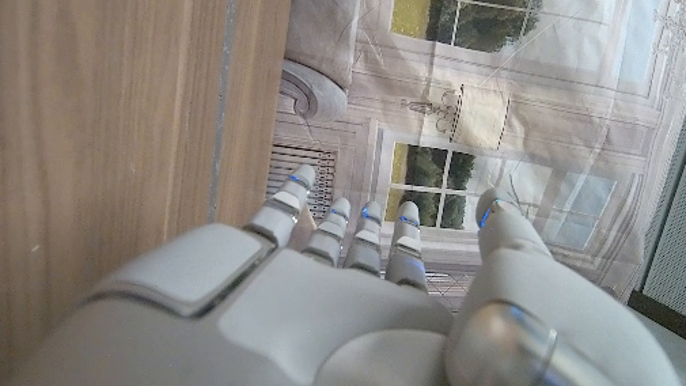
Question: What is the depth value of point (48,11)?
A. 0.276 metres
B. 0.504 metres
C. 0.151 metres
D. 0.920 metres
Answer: C.

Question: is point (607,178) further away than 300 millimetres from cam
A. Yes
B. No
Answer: A.

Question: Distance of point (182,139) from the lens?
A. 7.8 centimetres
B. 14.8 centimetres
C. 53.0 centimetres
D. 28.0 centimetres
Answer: D.

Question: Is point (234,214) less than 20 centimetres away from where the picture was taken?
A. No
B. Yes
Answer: A.

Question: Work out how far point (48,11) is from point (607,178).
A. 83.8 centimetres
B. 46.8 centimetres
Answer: A.

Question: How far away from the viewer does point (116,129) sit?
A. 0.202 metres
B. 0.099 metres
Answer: A.

